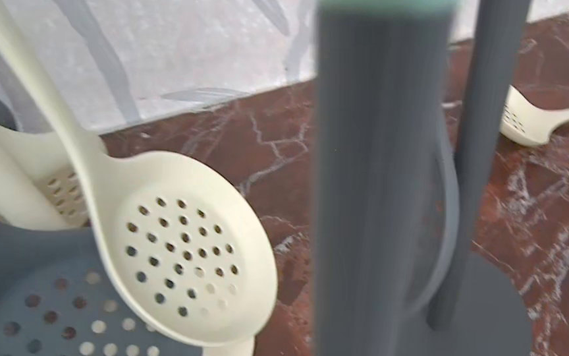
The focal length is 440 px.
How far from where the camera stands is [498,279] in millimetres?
340

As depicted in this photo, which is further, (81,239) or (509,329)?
(509,329)

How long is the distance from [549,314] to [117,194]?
0.315m

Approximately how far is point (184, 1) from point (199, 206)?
0.325 meters

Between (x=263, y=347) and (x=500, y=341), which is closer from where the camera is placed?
(x=500, y=341)

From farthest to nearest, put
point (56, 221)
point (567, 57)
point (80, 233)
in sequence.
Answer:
point (567, 57) → point (56, 221) → point (80, 233)

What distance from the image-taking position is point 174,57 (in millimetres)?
558

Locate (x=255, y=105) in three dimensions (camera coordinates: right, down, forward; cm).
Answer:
(-3.0, -7.7, 55.0)

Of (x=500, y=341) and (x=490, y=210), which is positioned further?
(x=490, y=210)

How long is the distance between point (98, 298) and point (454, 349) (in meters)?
0.241

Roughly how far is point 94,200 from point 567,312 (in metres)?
0.335

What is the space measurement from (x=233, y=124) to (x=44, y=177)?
29.2 centimetres

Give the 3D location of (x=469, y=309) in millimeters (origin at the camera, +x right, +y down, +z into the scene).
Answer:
(147, 98, 327)

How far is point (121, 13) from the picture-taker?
0.518 meters

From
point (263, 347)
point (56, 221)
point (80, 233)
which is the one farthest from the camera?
point (263, 347)

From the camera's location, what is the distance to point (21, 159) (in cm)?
24.2

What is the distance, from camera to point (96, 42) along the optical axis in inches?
20.95

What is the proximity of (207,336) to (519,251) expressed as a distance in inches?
11.10

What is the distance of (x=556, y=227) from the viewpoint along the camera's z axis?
1.202 feet

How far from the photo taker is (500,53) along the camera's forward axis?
17.0 cm

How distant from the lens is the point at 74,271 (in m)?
0.219

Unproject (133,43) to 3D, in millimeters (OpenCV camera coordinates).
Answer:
(-161, -135, 539)

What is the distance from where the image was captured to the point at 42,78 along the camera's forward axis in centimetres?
17.4
